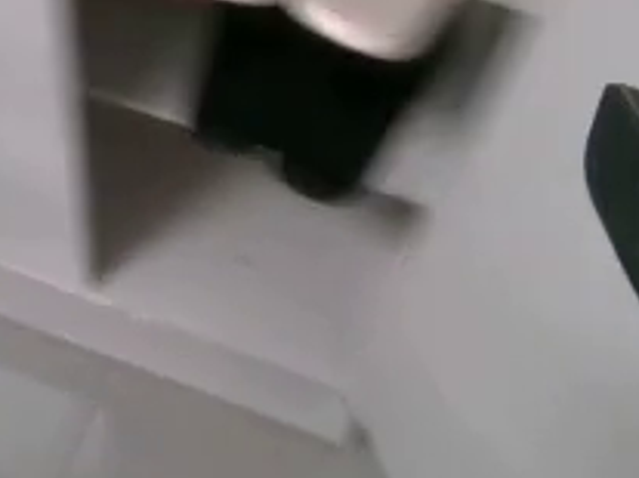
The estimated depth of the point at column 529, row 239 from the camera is 60 centimeters.
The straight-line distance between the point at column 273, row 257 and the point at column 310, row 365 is 11 centimeters.
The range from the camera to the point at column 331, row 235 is 104 centimeters.
